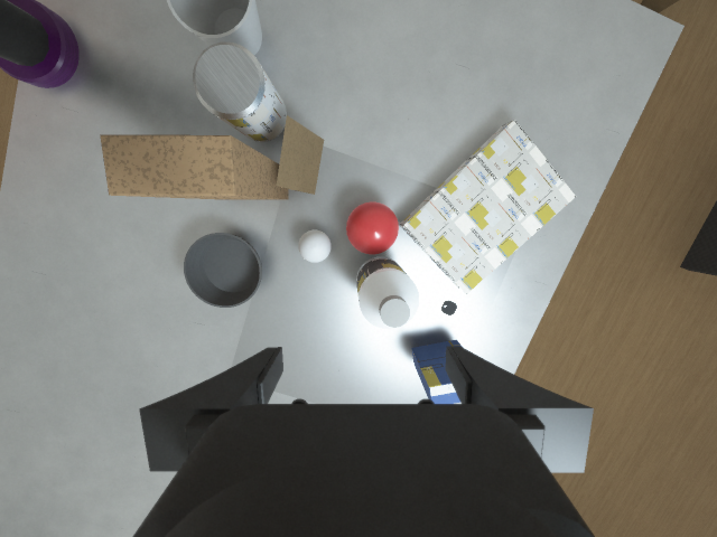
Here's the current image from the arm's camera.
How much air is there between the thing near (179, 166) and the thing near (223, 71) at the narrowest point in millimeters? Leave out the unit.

33

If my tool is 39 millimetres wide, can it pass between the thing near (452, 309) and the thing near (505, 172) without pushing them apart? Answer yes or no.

no

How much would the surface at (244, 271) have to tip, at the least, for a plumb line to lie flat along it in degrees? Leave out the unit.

90

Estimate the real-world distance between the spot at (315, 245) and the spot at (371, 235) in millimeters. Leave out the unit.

74

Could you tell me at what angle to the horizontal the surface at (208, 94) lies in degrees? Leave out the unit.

1

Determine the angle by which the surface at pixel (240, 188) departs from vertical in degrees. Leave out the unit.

0

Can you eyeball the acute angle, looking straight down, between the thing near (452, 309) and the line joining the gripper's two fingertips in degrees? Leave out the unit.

23

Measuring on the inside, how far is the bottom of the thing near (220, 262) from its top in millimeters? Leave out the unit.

33

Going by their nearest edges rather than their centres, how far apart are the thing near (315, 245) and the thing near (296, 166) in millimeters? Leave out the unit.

47

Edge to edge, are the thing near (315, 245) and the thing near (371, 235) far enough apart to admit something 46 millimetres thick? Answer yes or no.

no

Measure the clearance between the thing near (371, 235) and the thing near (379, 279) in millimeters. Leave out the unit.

10

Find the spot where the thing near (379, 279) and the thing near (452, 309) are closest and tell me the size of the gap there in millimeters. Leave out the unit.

64

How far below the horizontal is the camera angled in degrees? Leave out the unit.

79

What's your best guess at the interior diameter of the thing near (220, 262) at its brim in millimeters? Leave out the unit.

93

